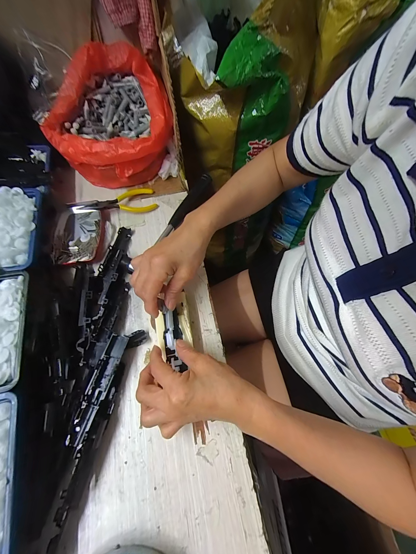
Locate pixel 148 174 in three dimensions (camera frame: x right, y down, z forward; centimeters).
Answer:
(-11.1, -19.0, 39.9)

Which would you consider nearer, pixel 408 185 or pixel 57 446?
pixel 408 185

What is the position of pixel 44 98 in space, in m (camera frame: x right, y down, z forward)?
(-0.306, -0.335, 0.405)

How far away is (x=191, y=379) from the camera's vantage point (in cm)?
21.0

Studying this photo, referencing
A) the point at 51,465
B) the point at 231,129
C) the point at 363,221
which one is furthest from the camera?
the point at 231,129

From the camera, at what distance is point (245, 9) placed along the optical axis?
0.520 meters

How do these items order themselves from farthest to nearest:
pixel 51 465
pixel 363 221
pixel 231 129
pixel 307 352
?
pixel 231 129
pixel 307 352
pixel 51 465
pixel 363 221

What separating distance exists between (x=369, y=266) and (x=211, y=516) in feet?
0.993

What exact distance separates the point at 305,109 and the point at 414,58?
1.173ft

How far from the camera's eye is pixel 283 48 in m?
0.325

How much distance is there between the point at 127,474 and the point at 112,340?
149 mm

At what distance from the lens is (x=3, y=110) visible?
0.362 meters

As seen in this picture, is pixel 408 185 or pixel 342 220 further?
pixel 342 220

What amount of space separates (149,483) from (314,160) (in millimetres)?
422

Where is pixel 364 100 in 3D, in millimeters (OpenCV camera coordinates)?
(136, -154, 188)

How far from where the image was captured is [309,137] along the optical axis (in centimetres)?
25.4

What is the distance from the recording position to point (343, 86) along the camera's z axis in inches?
8.23

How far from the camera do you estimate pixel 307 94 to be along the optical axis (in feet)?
1.417

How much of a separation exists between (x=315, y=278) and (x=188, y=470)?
0.869ft

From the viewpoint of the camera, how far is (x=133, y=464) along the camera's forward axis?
0.247m

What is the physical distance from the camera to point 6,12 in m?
0.361

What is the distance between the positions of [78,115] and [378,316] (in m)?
0.556

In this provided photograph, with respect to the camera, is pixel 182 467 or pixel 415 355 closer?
pixel 415 355
